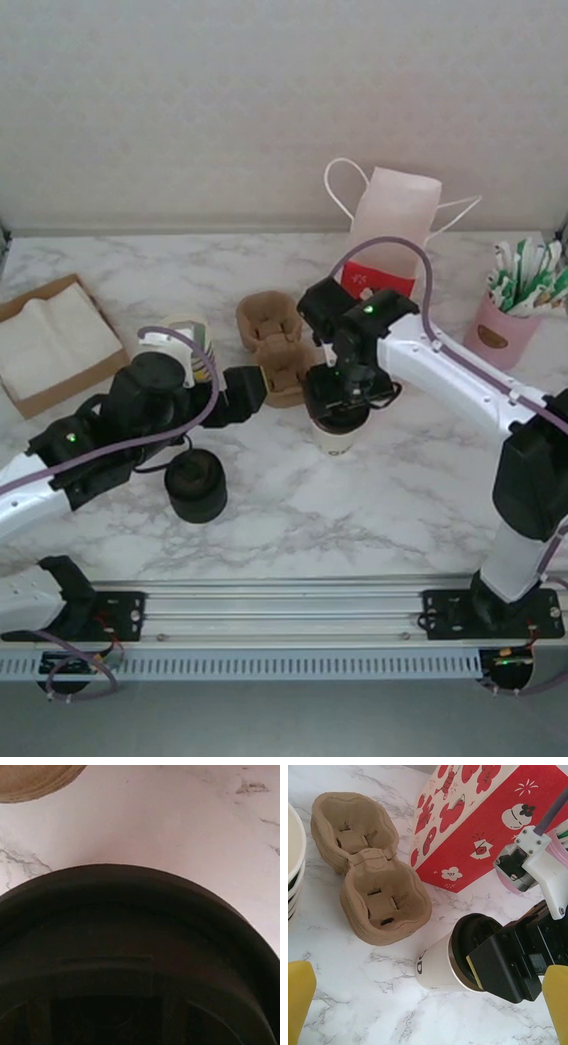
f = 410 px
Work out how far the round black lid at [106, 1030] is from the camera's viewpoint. about 0.074 metres
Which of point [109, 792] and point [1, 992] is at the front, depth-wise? point [1, 992]
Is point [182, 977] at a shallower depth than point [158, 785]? yes
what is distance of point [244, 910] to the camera about 0.213 metres
